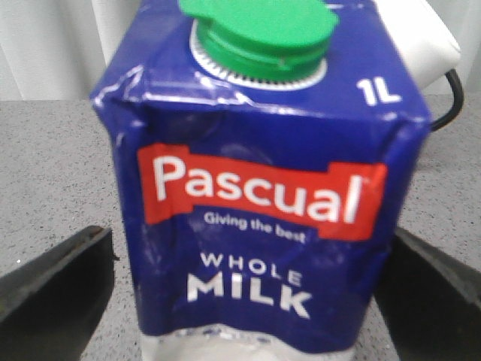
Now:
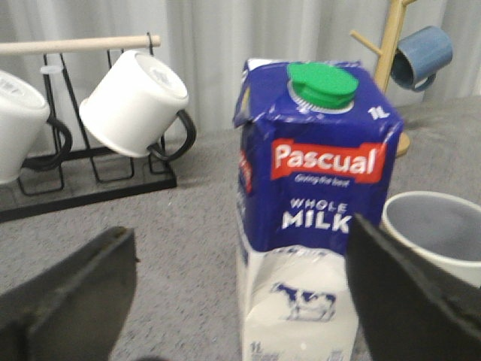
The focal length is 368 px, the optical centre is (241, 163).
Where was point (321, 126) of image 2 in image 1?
moved
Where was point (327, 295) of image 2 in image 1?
out of view
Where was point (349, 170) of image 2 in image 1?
moved
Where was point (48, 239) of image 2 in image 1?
hidden
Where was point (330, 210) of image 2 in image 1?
moved
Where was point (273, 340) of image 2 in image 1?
out of view
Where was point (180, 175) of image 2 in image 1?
hidden
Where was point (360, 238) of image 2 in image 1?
on the gripper
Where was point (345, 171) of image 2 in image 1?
moved
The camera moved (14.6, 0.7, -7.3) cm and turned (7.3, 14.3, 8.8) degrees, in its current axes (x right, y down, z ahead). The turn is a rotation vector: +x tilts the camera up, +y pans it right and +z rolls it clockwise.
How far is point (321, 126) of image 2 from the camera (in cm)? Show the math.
In image 1: it moved, so can't triangulate
Depth by eye ≈ 16.8 cm
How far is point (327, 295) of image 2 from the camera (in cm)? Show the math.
In image 1: out of view, so can't triangulate
Depth by eye ≈ 21.4 cm
